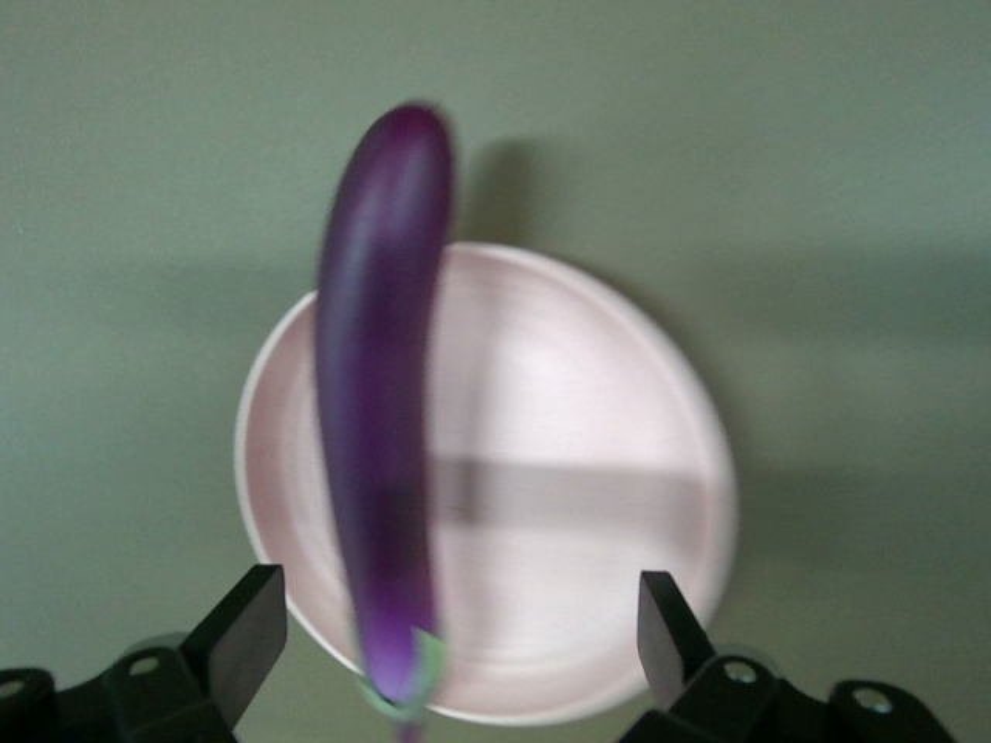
1. What direction should the gripper shift laterally to get farther from the plate located at (x=579, y=452)?
A. right
B. left
B
2. Which direction, right or left, takes the gripper farther from the purple eggplant located at (x=390, y=215)?
A. left
B. right
B
3. From the plate located at (x=579, y=452), which vertical direction in the image leads to the purple eggplant located at (x=390, y=215)? Choose up or down.
A. down
B. up
B
